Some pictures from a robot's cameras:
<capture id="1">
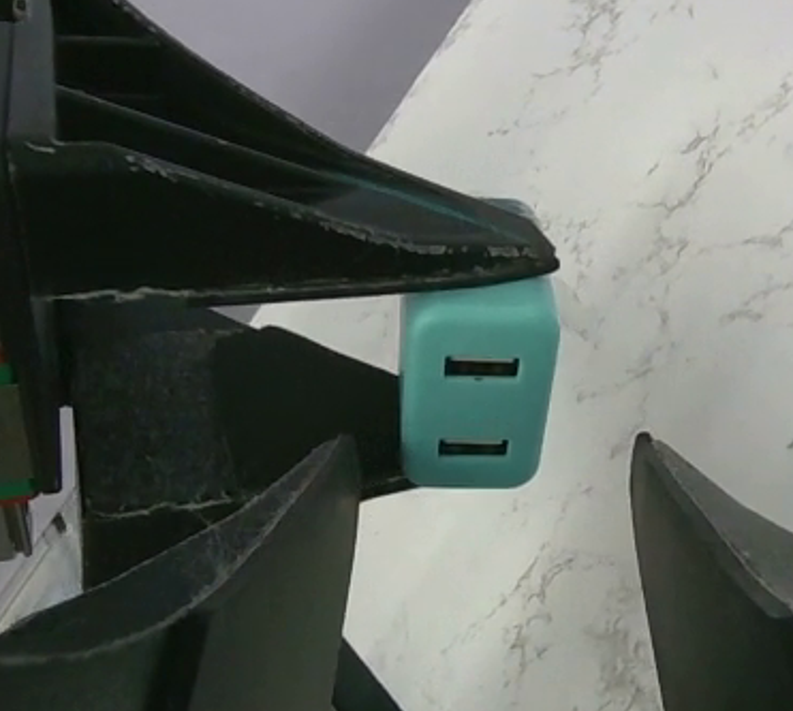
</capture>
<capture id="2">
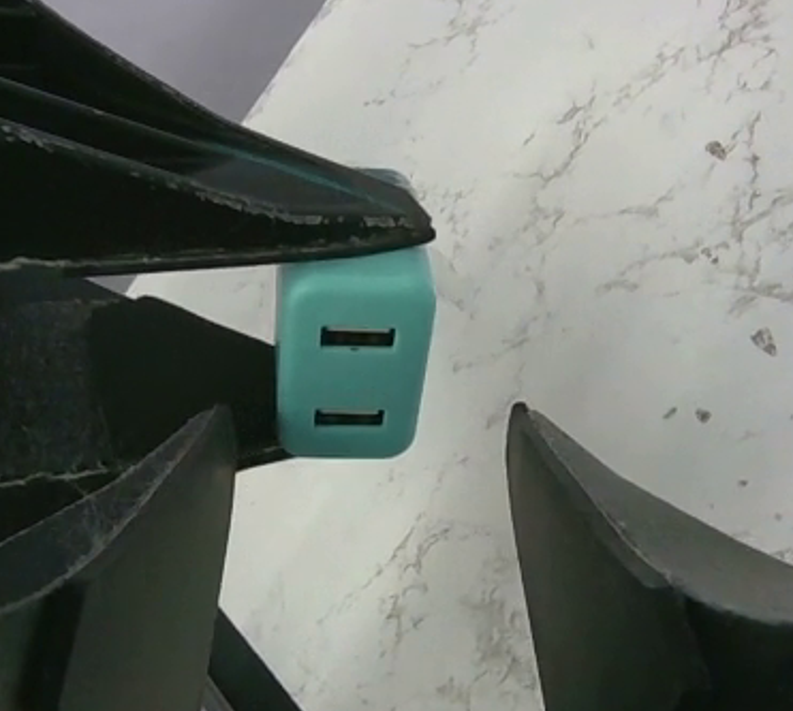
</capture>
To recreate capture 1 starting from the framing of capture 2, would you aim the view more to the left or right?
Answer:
Left.
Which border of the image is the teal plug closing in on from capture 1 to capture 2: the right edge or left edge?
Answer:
Left edge.
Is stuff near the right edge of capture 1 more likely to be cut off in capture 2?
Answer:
No.
